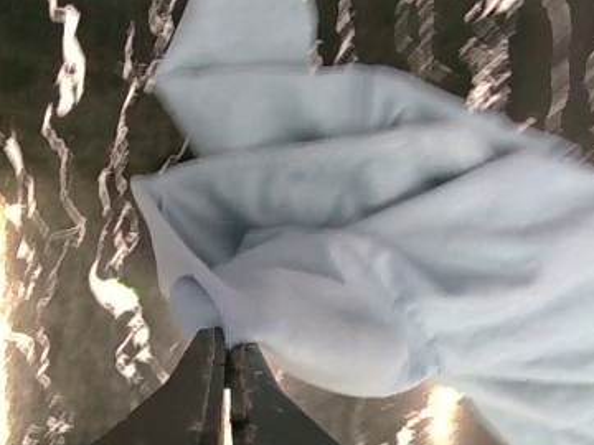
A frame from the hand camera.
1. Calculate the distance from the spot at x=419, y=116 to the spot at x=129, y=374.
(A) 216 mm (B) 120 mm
A
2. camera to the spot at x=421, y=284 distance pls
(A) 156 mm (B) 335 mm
B
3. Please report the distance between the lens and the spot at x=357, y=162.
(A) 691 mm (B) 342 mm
B
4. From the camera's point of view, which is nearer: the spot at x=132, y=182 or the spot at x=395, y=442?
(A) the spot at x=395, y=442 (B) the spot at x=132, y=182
B
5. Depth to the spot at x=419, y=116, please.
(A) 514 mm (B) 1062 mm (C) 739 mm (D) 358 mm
D
